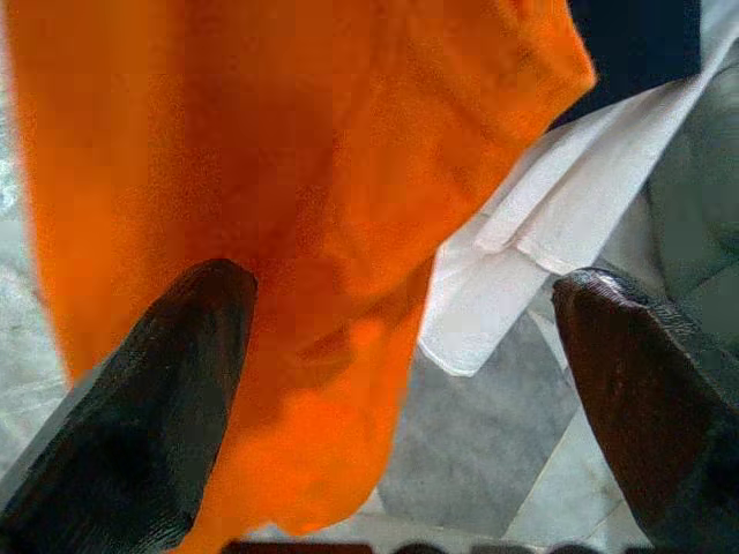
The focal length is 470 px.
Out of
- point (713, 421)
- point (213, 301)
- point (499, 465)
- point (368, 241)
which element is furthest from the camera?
point (499, 465)

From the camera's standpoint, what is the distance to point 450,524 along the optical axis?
741 millimetres

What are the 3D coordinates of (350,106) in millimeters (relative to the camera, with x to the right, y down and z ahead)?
(-4, -34, 94)

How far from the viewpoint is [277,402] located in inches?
5.00

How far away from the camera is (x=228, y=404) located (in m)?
0.09

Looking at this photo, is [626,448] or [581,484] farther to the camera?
[581,484]

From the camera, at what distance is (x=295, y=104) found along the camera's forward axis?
9.5 centimetres

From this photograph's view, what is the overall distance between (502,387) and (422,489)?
263 mm

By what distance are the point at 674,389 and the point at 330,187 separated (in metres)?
0.07

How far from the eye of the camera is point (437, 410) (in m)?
0.84

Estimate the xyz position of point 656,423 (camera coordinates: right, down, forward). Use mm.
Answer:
(43, 22, 69)

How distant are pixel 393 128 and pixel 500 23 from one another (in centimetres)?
2.6

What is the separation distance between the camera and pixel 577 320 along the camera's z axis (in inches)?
3.69

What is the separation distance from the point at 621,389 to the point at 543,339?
987 millimetres

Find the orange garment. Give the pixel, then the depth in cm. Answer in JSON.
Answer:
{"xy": [265, 172], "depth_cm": 10.0}

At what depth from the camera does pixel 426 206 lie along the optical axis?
0.10 metres

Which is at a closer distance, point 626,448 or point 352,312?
point 626,448

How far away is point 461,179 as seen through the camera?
9.6 cm
